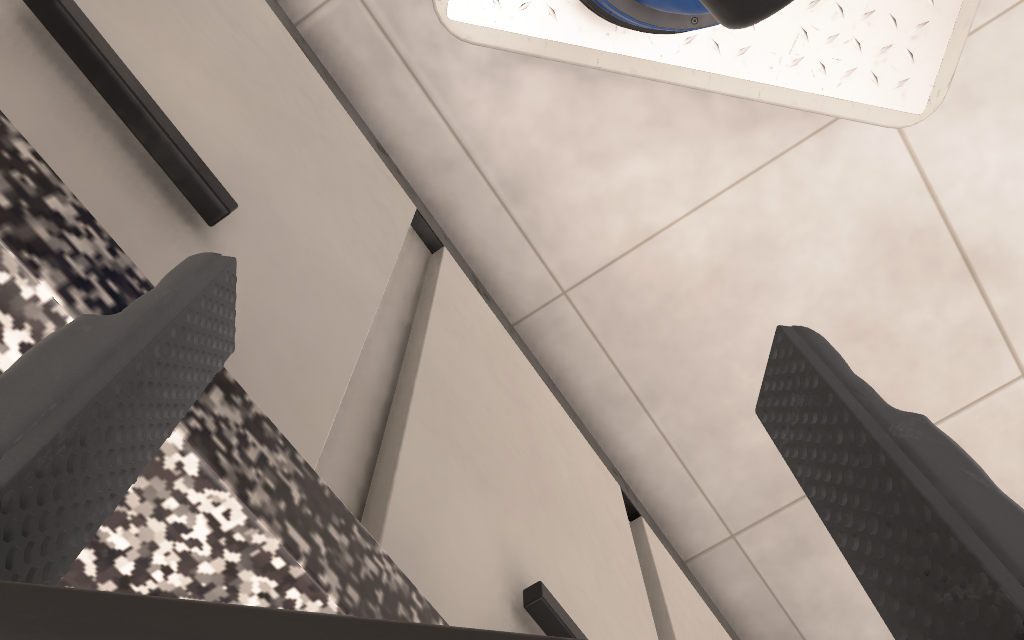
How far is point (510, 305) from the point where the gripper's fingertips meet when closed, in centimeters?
103.3

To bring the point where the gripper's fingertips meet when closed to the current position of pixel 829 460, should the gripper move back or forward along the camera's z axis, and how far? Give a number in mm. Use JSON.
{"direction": "back", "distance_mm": 39}

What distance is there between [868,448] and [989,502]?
2.3 centimetres

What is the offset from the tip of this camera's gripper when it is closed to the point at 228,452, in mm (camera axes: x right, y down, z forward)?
(-92, 40, 76)

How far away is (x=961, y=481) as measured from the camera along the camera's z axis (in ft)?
0.463

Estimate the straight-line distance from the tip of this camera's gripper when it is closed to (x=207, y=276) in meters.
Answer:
0.069

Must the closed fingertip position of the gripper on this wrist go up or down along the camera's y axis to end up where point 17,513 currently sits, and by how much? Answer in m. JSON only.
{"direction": "down", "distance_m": 0.021}

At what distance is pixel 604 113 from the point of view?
3.767 ft

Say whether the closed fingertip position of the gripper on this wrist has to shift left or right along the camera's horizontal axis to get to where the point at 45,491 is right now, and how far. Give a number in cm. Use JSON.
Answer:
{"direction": "left", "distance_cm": 6.1}

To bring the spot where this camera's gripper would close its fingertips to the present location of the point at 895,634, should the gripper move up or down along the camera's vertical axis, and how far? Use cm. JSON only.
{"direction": "down", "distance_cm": 4.6}

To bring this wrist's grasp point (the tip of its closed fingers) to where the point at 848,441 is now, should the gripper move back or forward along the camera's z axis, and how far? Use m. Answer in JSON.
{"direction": "back", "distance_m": 0.046}

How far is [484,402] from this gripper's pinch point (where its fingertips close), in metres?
0.672

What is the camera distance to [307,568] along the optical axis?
28.7 centimetres

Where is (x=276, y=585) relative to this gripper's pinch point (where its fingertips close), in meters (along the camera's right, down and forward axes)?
(-0.077, 0.085, 0.080)

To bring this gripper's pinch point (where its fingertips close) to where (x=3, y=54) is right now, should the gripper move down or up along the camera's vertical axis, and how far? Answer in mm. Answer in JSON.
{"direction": "up", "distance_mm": 142}

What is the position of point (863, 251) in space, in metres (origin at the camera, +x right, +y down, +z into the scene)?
(0.499, -0.097, 1.221)

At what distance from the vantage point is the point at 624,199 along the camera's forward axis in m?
1.189

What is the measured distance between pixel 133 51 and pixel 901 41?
712 mm

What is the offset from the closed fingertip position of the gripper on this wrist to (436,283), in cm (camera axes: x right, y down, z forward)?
(-8.4, -4.6, 77.0)

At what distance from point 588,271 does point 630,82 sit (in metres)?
0.265
